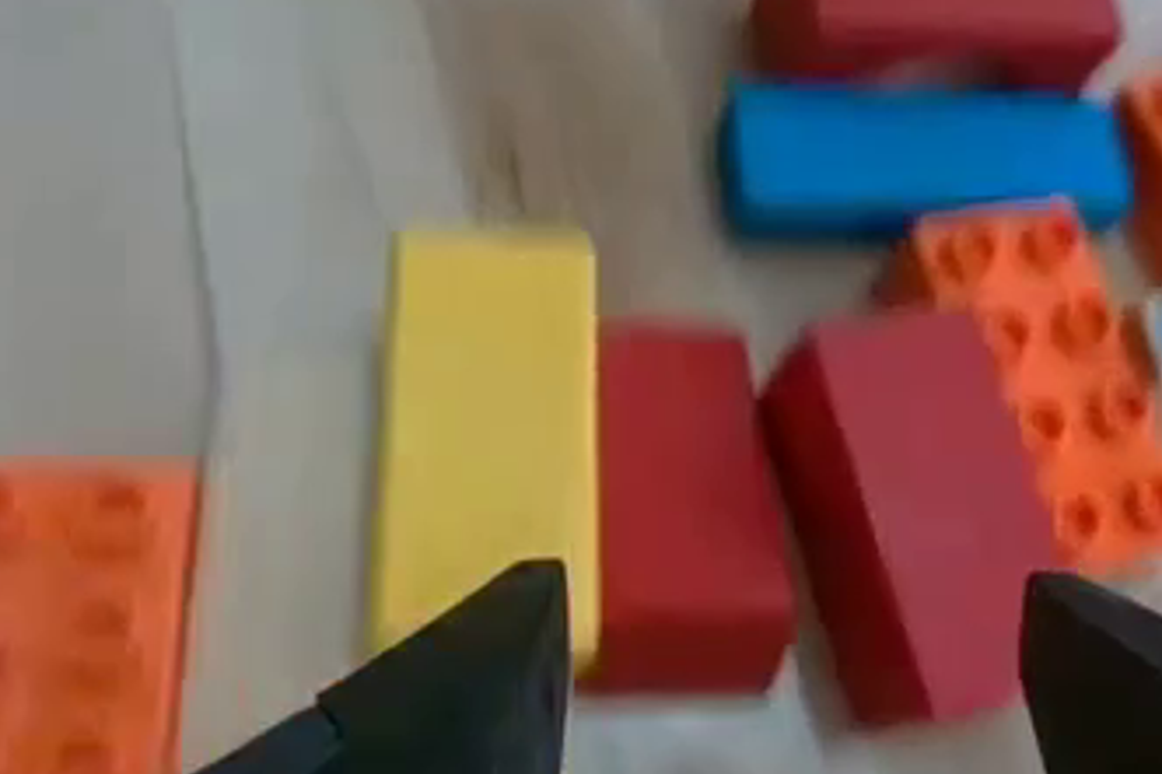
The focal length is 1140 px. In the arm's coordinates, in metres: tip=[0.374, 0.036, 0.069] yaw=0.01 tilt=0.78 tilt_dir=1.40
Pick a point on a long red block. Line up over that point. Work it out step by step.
Long red block: at (698, 586)
Where the gripper would land: (685, 725)
Error right in the image ≈ -0.002 m
Error up in the image ≈ 0.016 m
Image right, in the arm's axes = (cos(yaw), sin(yaw)) = (cos(0.01), sin(0.01)) = (1.000, 0.010)
Image up, in the arm's axes = (-sin(yaw), cos(yaw)) = (-0.010, 1.000)
Move = error right × image right + error up × image up = -0.002 × (1.000, 0.010) + 0.016 × (-0.010, 1.000) = (-0.002, 0.016) m
Target = tip + move = (0.374, 0.036) + (-0.002, 0.016) = (0.372, 0.052) m
Distance to move = √((-0.002)² + 0.016²) = 0.016 m
Lined up before the move (within 0.02 m)? 0.016 < 0.02, so yes
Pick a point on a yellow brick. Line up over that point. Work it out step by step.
Yellow brick: at (488, 481)
Where the gripper would land: (685, 725)
Error right in the image ≈ -0.032 m
Error up in the image ≈ 0.026 m
Image right, in the arm's axes = (cos(yaw), sin(yaw)) = (cos(0.01), sin(0.01)) = (1.000, 0.010)
Image up, in the arm's axes = (-sin(yaw), cos(yaw)) = (-0.010, 1.000)
Move = error right × image right + error up × image up = -0.032 × (1.000, 0.010) + 0.026 × (-0.010, 1.000) = (-0.032, 0.026) m
Target = tip + move = (0.374, 0.036) + (-0.032, 0.026) = (0.342, 0.062) m
Distance to move = √((-0.032)² + 0.026²) = 0.041 m
Lined up before the move (within 0.02 m)? 0.041 ≥ 0.02, so no
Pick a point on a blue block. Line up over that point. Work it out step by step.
Blue block: at (845, 162)
Where the gripper would land: (685, 725)
Error right in the image ≈ 0.025 m
Error up in the image ≈ 0.095 m
Image right, in the arm's axes = (cos(yaw), sin(yaw)) = (cos(0.01), sin(0.01)) = (1.000, 0.010)
Image up, in the arm's axes = (-sin(yaw), cos(yaw)) = (-0.010, 1.000)
Move = error right × image right + error up × image up = 0.025 × (1.000, 0.010) + 0.095 × (-0.010, 1.000) = (0.024, 0.095) m
Target = tip + move = (0.374, 0.036) + (0.024, 0.095) = (0.398, 0.131) m
Distance to move = √(0.024² + 0.095²) = 0.098 m
Lined up before the move (within 0.02 m)? 0.098 ≥ 0.02, so no
